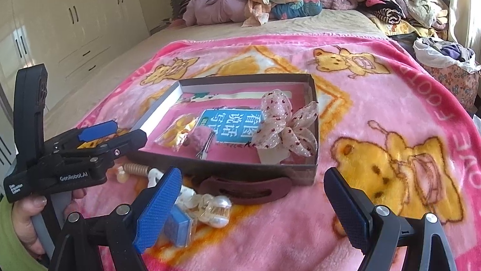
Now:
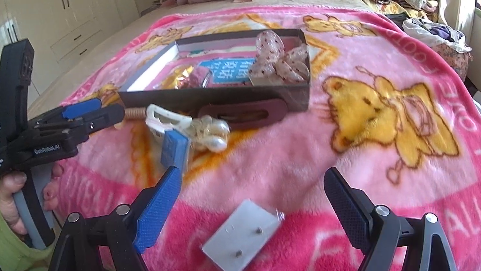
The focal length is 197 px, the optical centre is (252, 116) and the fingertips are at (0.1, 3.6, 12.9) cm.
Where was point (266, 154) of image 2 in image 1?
[267, 234]
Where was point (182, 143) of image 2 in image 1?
[184, 225]
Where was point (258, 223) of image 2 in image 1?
out of view
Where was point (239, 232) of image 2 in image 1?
out of view
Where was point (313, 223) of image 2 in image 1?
out of view
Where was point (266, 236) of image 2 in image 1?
out of view
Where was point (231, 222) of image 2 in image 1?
out of view
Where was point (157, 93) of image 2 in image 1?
[158, 154]
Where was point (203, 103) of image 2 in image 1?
[205, 174]
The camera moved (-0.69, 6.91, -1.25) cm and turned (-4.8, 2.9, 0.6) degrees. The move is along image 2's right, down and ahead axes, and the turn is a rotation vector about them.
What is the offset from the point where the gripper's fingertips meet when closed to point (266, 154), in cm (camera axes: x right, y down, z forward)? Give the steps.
Same point in image 1: (267, 234)
Lens distortion: too large to triangulate
Depth by eye ~ 20.3 cm
Right of the camera = (x - centre x) * depth / focal length = (266 - 252) * 20.3 / 197 = 1.4 cm
Down from the camera = (y - centre y) * depth / focal length = (154 - 116) * 20.3 / 197 = 3.9 cm
Offset = (right, down, depth) - fingertips = (1.4, 3.9, 20.3) - (0.1, 3.6, 12.9) = (1.3, 0.3, 7.4) cm
Between the fingers? no
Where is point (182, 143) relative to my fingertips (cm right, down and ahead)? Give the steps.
Same point in image 1: (184, 225)
Lens distortion: too large to triangulate
Depth by eye ~ 18.7 cm
Right of the camera ~ -7.0 cm
Down from the camera ~ 2.7 cm
Offset = (right, down, depth) - fingertips = (-7.0, 2.7, 18.7) - (0.1, 3.6, 12.9) = (-7.1, -0.9, 5.8) cm
Between the fingers? no
